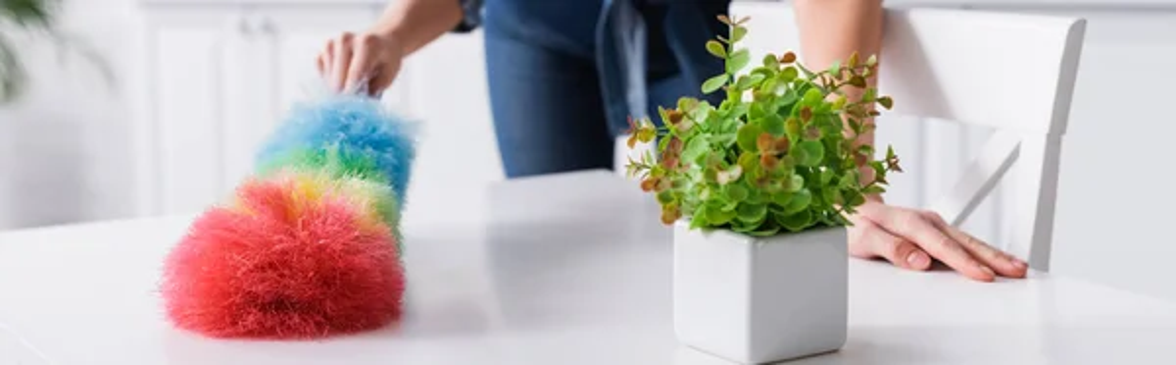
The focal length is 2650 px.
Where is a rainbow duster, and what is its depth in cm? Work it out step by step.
Location: (302, 232)
Opposite edges: (206, 334), (406, 122)
Span in the image = √((406 − 206)² + (334 − 122)²) = 291 px
True span ≈ 24.0 cm
Distance = focal length × true span ÷ span in the image = 2650 × 24.0 ÷ 291 = 218.6 cm
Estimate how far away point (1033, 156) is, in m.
2.605
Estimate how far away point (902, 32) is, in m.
2.708
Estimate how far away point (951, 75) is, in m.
2.676
